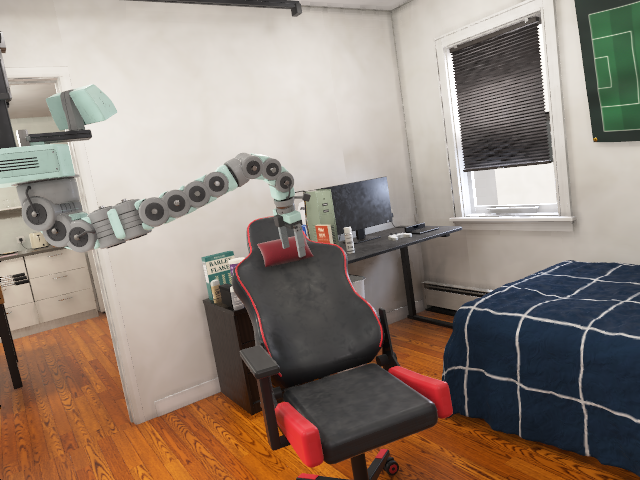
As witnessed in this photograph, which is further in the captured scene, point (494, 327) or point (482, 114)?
point (482, 114)

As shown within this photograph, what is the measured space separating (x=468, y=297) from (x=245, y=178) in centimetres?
267.9

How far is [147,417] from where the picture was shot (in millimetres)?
2926

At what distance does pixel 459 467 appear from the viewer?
2052mm

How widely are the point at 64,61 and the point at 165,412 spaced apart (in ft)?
6.785

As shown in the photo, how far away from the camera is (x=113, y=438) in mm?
2773

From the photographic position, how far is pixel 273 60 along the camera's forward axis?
3310 mm

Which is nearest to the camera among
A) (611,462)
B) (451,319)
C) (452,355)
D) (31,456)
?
(611,462)

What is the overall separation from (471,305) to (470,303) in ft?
0.077

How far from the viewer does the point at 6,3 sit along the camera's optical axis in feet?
8.109

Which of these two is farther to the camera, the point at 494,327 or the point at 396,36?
the point at 396,36

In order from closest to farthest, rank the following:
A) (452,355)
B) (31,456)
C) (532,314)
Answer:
(532,314)
(452,355)
(31,456)

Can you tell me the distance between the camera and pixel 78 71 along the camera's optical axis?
104.77 inches

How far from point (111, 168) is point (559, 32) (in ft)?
8.776

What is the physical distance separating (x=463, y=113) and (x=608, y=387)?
223.9 centimetres

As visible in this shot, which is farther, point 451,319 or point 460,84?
point 451,319

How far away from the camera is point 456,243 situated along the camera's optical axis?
149.70 inches

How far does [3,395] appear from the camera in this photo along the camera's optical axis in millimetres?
3718

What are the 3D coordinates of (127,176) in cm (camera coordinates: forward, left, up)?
(281.8, 110.2, 36.4)

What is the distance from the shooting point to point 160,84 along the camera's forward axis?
290.3 cm

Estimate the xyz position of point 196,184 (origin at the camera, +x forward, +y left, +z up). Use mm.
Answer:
(1442, 362, 163)

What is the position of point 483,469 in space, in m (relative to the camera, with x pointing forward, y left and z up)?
(2.016, -0.670, -0.940)

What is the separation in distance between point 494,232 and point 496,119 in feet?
2.561
